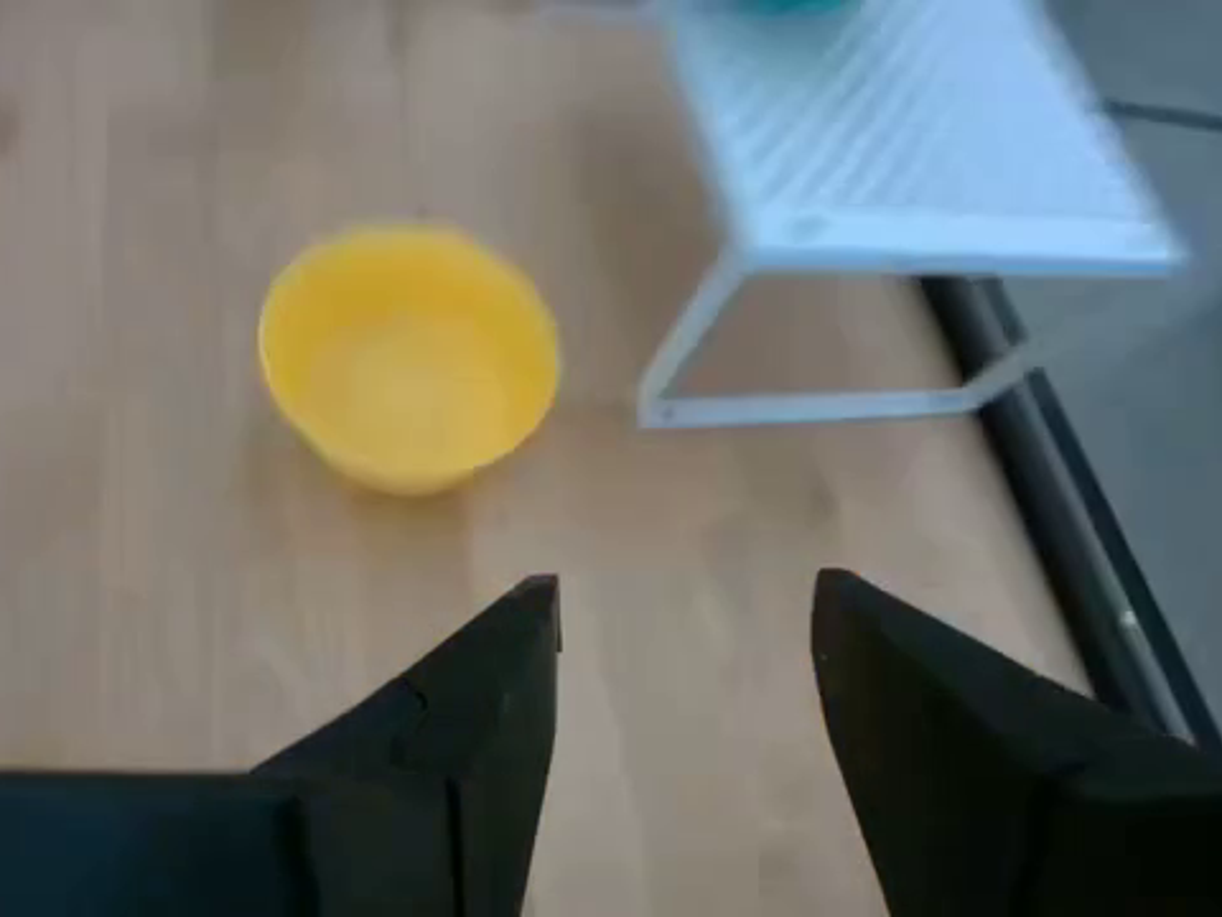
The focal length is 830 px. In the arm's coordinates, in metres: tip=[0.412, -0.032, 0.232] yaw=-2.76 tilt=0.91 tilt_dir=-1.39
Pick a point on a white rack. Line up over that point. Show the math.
White rack: at (902, 154)
Going straight down, the gripper lands at: (466, 817)
Error right in the picture ≈ 0.138 m
Error up in the picture ≈ 0.236 m
Picture right, in the arm's axes = (cos(yaw), sin(yaw)) = (cos(-2.76), sin(-2.76)) = (-0.928, -0.372)
Picture up, in the arm's axes = (-sin(yaw), cos(yaw)) = (0.372, -0.928)
Move = error right * picture right + error up * picture up = 0.138 * (-0.928, -0.372) + 0.236 * (0.372, -0.928) = (-0.040, -0.270) m
Target = tip + move = (0.412, -0.032) + (-0.040, -0.270) = (0.372, -0.302) m
Distance to move = sqrt((-0.040)^2 + (-0.270)^2) = 0.273 m
Already lined up (within 0.02 m)? 0.273 >= 0.02, so no
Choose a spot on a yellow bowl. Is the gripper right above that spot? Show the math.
Yellow bowl: at (411, 360)
Going straight down, the gripper lands at: (466, 817)
Error right in the picture ≈ -0.043 m
Error up in the picture ≈ 0.189 m
Picture right, in the arm's axes = (cos(yaw), sin(yaw)) = (cos(-2.76), sin(-2.76)) = (-0.928, -0.372)
Picture up, in the arm's axes = (-sin(yaw), cos(yaw)) = (0.372, -0.928)
Move = error right * picture right + error up * picture up = -0.043 * (-0.928, -0.372) + 0.189 * (0.372, -0.928) = (0.110, -0.159) m
Target = tip + move = (0.412, -0.032) + (0.110, -0.159) = (0.522, -0.191) m
Distance to move = sqrt(0.110^2 + (-0.159)^2) = 0.193 m
Lined up (within 0.02 m)? 0.193 >= 0.02, so no
